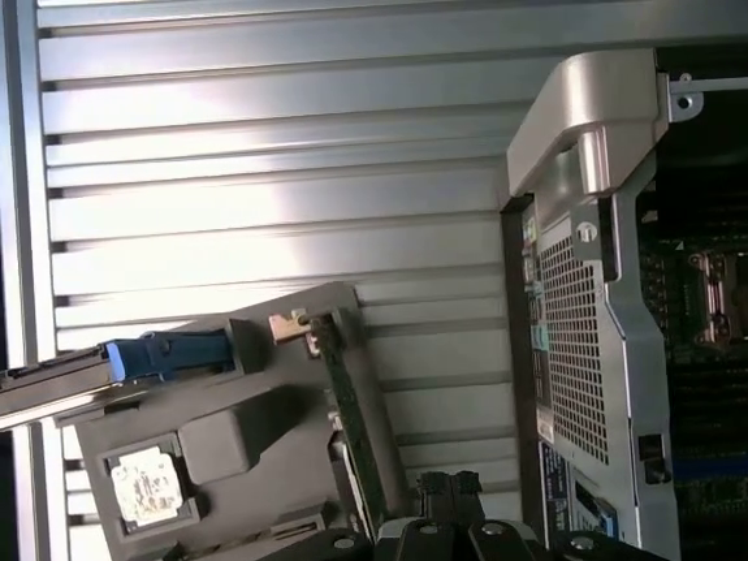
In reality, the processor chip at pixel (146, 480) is 4.5 cm wide.
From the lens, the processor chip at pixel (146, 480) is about 34.6 cm away.
